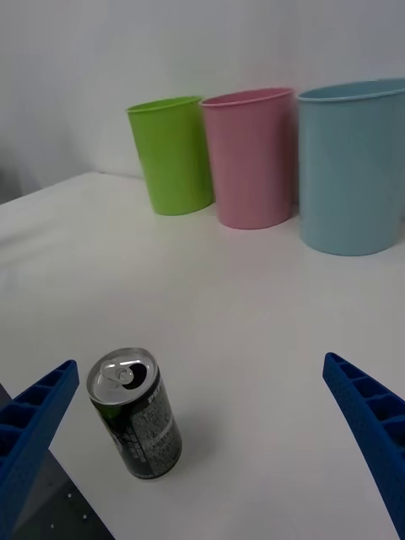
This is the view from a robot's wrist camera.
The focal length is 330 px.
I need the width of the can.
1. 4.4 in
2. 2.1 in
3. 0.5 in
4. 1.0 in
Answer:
2
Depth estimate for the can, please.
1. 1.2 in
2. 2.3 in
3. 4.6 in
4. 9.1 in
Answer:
4
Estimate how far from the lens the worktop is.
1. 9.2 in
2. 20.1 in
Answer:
2
